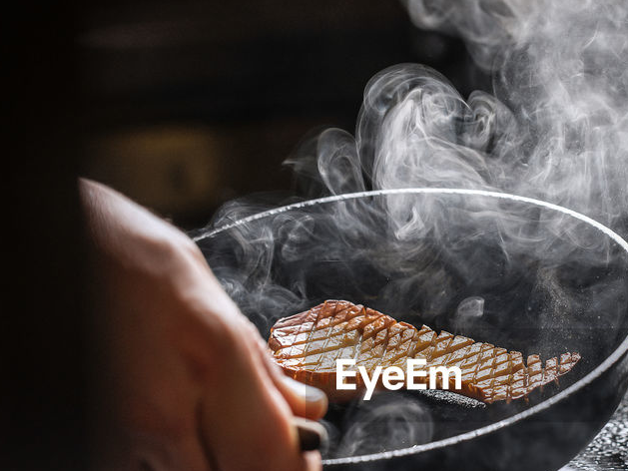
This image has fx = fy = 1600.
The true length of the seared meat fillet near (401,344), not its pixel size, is 17 centimetres.
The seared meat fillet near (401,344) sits 91 centimetres from the camera.
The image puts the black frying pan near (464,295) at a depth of 96 centimetres.
